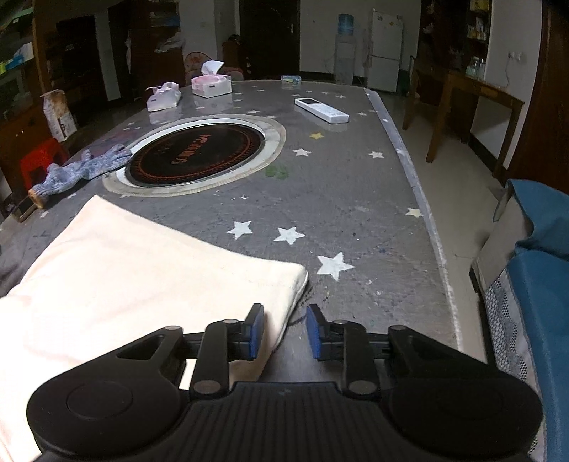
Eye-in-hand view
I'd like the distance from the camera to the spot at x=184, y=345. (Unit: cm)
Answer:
8.5 centimetres.
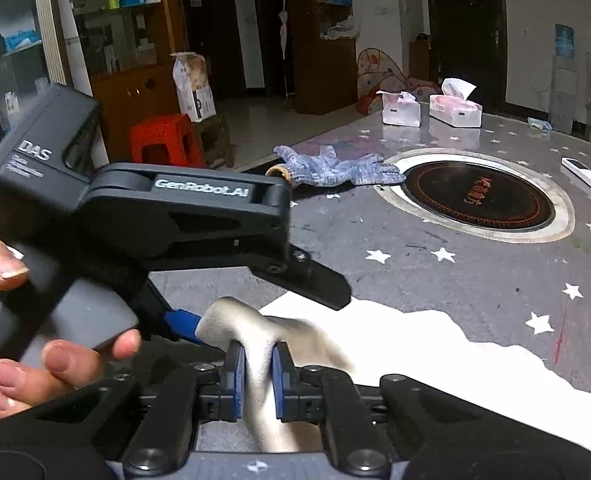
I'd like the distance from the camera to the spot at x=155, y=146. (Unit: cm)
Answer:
192.3 centimetres.
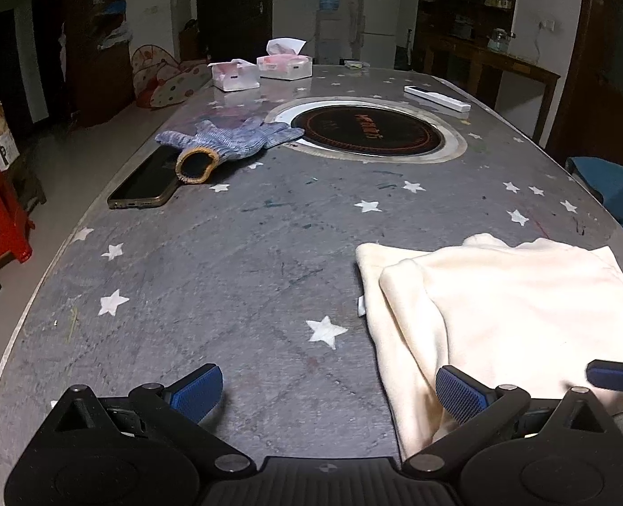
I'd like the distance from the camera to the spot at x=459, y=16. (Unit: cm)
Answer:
325.1 centimetres.
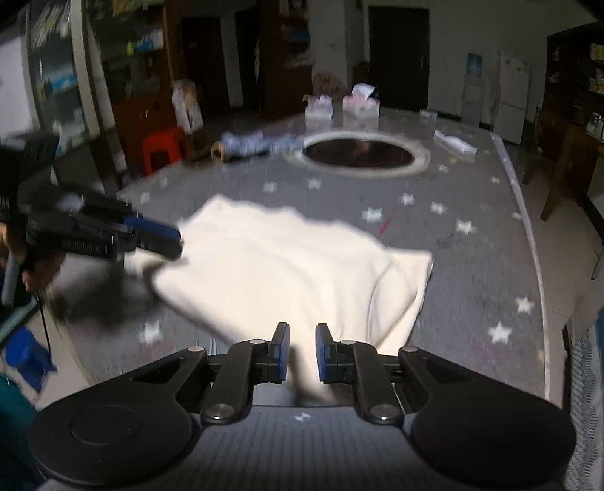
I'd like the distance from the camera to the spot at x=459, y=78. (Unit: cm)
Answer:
333.0 centimetres.
